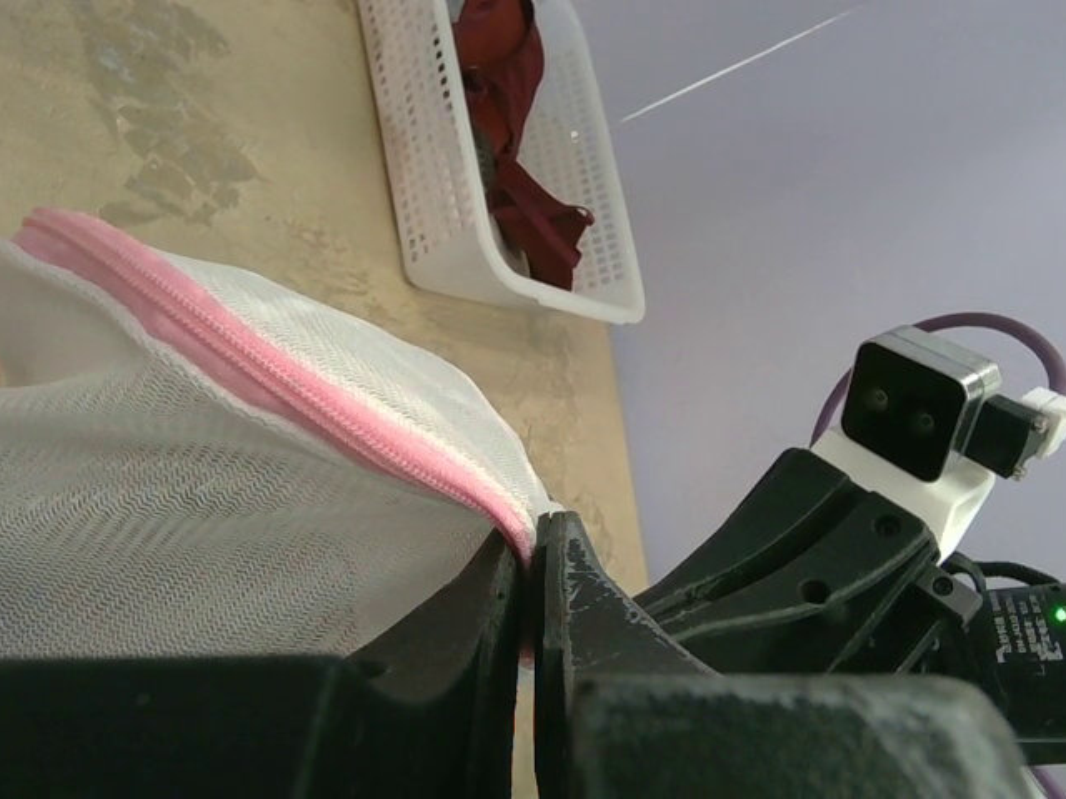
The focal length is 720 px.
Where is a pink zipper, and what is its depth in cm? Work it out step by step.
Position in the image: (62, 237)
Endpoints: (32, 213), (528, 549)
Size in pixels = √((528 - 32)² + (549 - 213)²) = 599 px
Real size ≈ 10.9 cm
Depth = focal length · real size / size in pixels = 720 · 10.9 / 599 = 13.1 cm
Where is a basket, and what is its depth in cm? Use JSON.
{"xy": [453, 257], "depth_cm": 51.1}
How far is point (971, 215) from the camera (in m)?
0.714
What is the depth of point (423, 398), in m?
0.132
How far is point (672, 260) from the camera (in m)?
0.868
